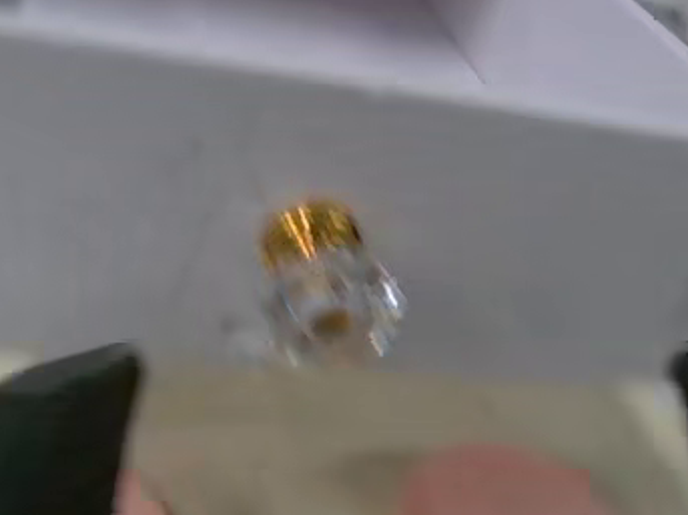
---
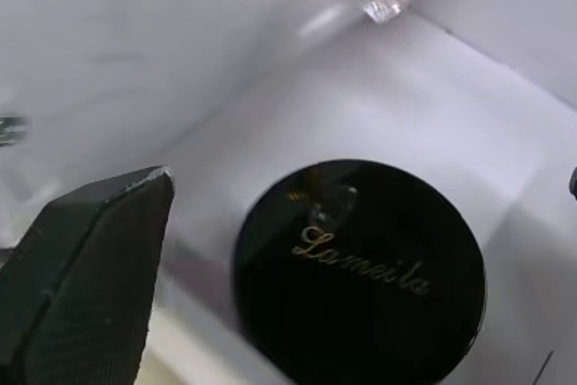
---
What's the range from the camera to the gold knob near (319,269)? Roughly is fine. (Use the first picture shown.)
4 in
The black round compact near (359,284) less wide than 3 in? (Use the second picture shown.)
Yes
